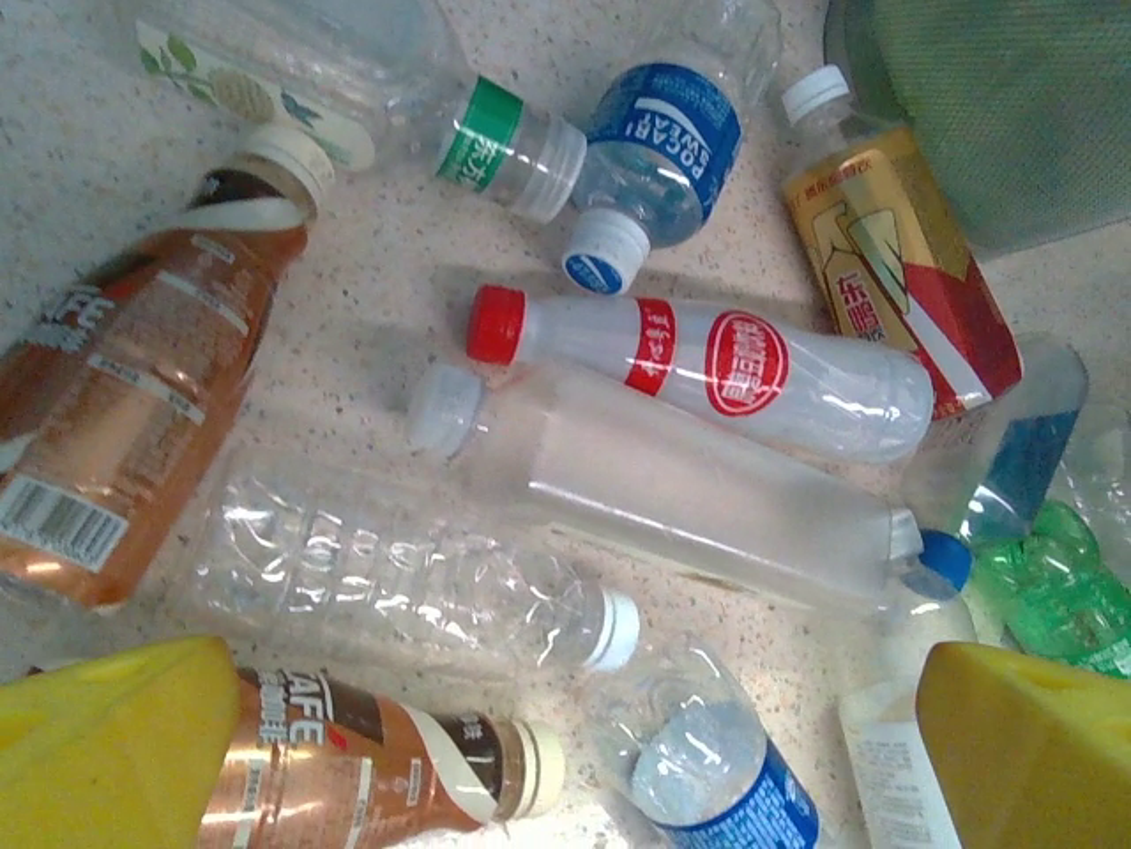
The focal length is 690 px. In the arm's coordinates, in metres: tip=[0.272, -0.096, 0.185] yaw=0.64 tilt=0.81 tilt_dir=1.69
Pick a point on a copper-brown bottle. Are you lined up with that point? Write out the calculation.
Copper-brown bottle: pixel (124, 388)
Going straight down, the gripper lands at: (380, 616)
Error right in the picture ≈ -0.071 m
Error up in the picture ≈ 0.059 m
Picture right, in the arm's axes = (cos(yaw), sin(yaw)) = (cos(0.64), sin(0.64)) = (0.802, 0.597)
Picture up, in the arm's axes = (-sin(yaw), cos(yaw)) = (-0.597, 0.802)
Move = error right × picture right + error up × picture up = -0.071 × (0.802, 0.597) + 0.059 × (-0.597, 0.802) = (-0.092, 0.005) m
Goal = tip + move = (0.272, -0.096) + (-0.092, 0.005) = (0.180, -0.091) m
Length of the move = √((-0.092)² + 0.005²) = 0.092 m
Lined up (within 0.02 m)? 0.092 ≥ 0.02, so no
